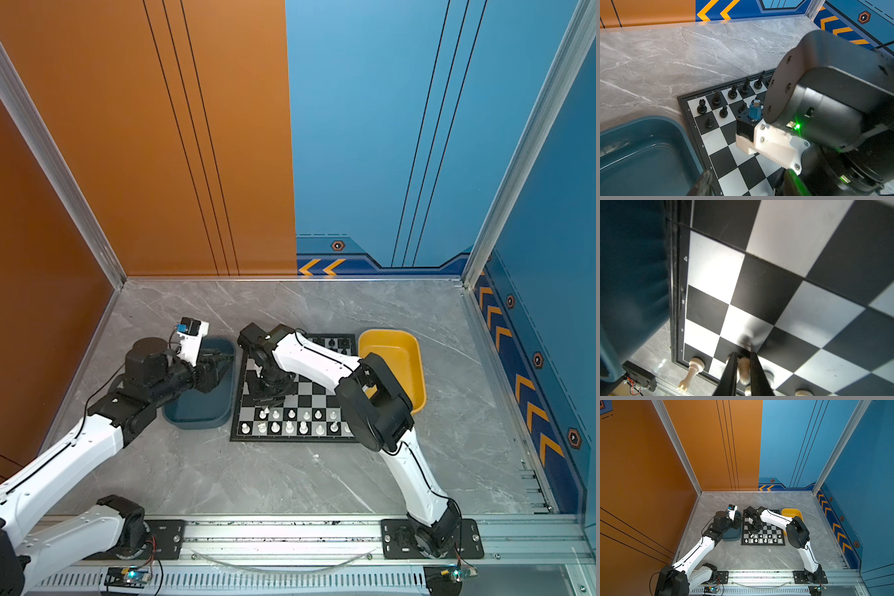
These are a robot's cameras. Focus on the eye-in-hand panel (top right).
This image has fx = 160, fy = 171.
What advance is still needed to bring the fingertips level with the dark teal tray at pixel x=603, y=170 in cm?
9.1
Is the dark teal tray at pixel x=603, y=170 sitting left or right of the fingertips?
left
